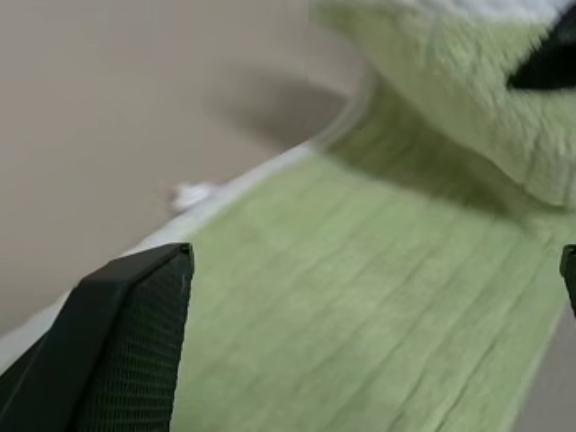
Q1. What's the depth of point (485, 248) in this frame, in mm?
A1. 235 millimetres

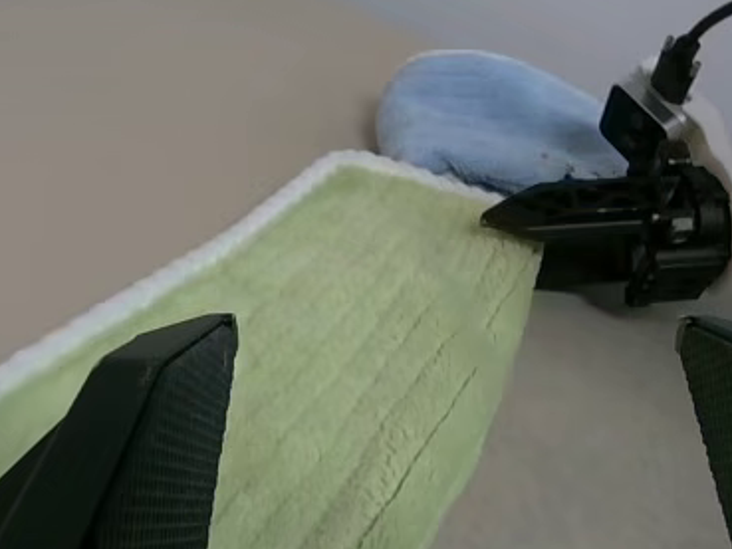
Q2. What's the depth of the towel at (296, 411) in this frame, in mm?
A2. 223 millimetres

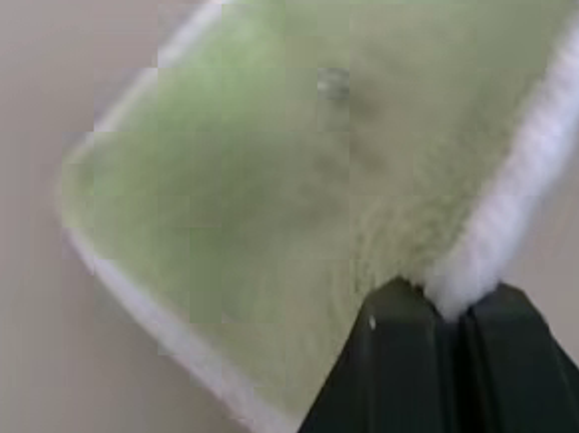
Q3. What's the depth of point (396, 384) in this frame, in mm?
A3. 69 millimetres

